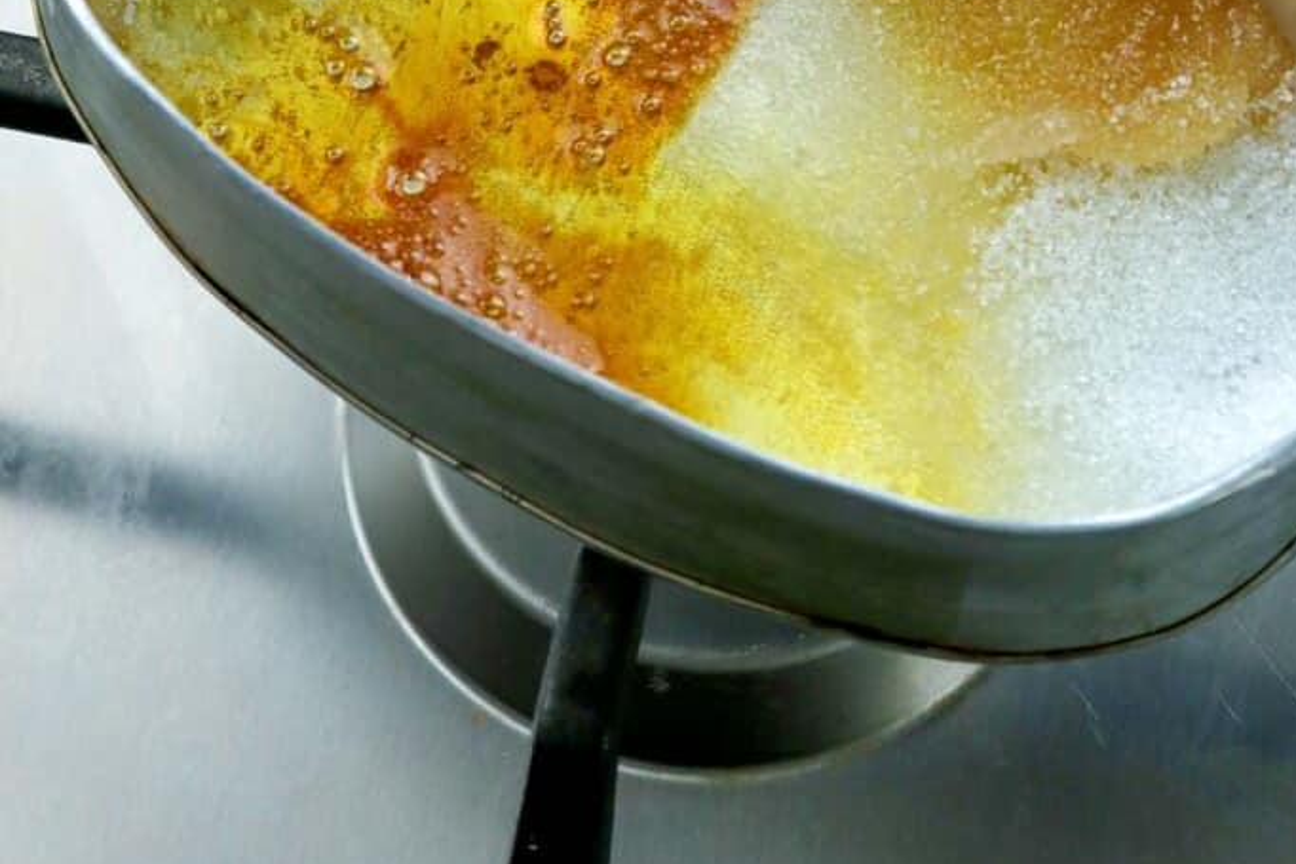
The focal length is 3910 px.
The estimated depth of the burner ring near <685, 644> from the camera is 48.3 centimeters.
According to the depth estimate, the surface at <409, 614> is 48.7 centimeters from the camera.
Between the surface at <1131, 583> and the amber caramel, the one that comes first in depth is the surface at <1131, 583>.
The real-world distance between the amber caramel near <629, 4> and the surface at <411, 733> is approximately 9.4 centimeters.
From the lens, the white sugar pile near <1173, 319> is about 46.1 centimeters away.
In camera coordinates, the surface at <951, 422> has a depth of 45.0 centimeters.
